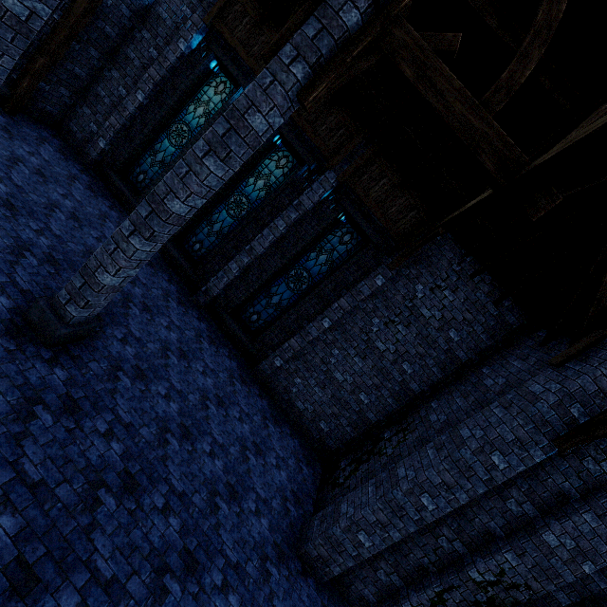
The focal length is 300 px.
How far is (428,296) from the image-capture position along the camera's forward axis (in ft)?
27.5

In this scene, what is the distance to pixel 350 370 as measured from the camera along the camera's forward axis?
354 inches

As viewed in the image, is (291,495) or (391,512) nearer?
(391,512)

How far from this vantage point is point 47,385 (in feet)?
15.2

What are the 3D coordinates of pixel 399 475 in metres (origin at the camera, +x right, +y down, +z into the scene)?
(1.92, 3.44, 6.06)

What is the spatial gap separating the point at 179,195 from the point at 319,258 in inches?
214

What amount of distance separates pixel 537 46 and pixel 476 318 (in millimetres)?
6076

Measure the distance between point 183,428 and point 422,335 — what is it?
21.1 ft

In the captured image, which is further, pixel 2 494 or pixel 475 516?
pixel 475 516

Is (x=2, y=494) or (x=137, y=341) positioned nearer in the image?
(x=2, y=494)

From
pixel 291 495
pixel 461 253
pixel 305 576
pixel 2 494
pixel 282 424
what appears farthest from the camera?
pixel 282 424

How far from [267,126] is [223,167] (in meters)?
0.84

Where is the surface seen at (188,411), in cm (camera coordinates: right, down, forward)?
(-248, 232, 653)

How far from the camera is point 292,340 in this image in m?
9.18

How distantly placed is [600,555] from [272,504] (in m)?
5.93

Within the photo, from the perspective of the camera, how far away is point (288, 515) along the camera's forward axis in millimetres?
6844

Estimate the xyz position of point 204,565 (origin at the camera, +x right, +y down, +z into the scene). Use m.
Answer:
(-1.54, 4.07, 4.71)

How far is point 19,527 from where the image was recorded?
135 inches

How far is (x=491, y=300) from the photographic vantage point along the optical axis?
26.5ft

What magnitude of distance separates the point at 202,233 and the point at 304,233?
137 inches

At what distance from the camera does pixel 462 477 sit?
17.9 ft

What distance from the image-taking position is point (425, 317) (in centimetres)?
844

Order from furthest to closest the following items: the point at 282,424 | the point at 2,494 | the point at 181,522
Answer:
the point at 282,424 → the point at 181,522 → the point at 2,494
